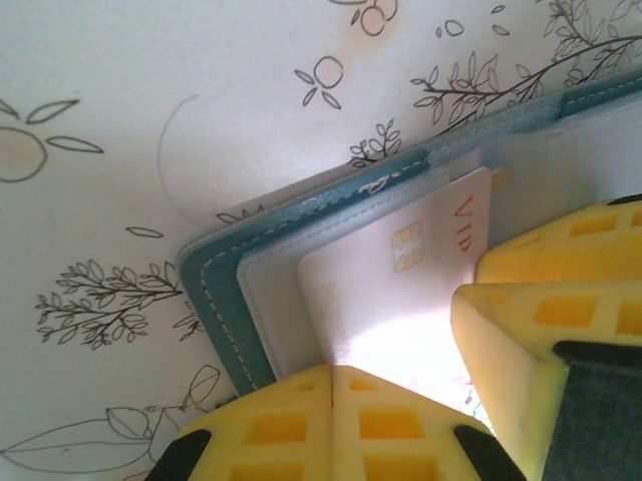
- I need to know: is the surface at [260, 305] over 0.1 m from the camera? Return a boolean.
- false
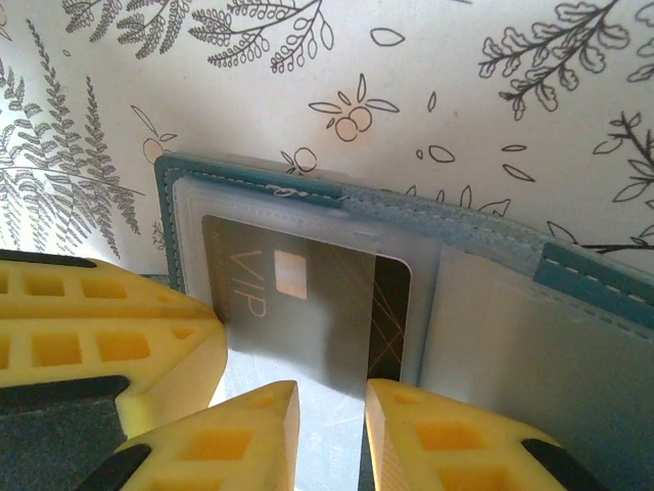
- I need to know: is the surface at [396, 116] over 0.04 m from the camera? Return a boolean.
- true
